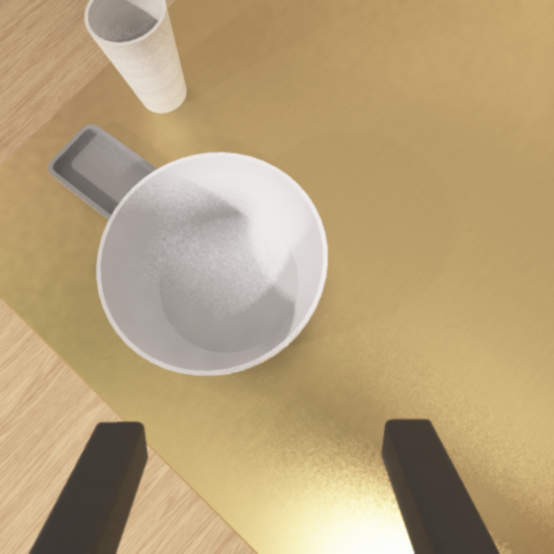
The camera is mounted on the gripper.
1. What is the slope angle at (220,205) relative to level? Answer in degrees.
67°
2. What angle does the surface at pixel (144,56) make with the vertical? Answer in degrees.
6°
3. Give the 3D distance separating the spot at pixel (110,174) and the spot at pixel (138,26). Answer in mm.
143 mm
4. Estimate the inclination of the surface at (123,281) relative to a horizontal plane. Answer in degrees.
78°
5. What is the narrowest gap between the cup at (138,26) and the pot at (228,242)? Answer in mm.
104 mm
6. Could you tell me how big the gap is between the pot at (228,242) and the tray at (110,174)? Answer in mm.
41 mm
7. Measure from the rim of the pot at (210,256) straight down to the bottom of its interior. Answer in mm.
77 mm
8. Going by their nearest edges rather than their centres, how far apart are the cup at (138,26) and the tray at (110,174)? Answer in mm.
48 mm
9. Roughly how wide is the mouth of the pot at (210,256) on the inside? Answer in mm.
170 mm
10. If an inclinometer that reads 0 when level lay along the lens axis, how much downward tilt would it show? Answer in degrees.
74°
